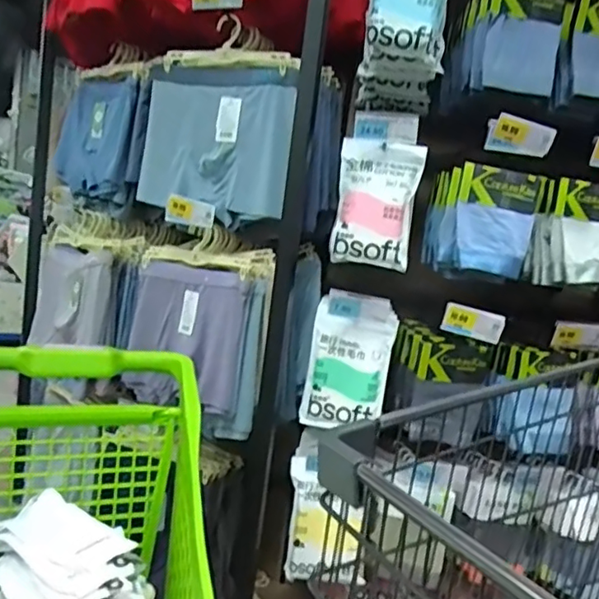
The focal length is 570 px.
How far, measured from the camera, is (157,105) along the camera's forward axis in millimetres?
1191

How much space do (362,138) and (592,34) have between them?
47.2 cm

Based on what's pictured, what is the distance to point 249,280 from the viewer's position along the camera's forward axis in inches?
41.59

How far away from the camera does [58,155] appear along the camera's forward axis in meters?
1.49

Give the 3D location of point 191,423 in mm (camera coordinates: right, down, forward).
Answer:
(-159, 182, 843)

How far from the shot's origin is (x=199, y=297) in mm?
1095

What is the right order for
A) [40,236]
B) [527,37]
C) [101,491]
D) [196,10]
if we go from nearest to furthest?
[101,491] → [527,37] → [196,10] → [40,236]

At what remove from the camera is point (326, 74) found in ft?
3.83

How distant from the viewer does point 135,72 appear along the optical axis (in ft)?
4.29

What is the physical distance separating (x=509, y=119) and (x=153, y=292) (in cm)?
76.1

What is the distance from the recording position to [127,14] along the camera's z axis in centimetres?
135.9

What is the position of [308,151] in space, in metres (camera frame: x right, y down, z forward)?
(0.016, -0.262, 1.010)

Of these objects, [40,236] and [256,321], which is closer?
[256,321]

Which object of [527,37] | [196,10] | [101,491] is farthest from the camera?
[196,10]

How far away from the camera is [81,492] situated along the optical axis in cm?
82.7

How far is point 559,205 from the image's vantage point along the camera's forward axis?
1033 mm

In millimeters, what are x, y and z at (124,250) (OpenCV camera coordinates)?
(-388, -108, 1264)

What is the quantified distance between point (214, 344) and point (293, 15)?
68.4cm

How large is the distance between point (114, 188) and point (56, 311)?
0.33 meters

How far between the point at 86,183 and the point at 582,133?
109.0 centimetres

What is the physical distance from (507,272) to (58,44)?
1453mm

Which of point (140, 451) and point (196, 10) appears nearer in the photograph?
point (140, 451)

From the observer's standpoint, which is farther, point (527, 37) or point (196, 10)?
point (196, 10)
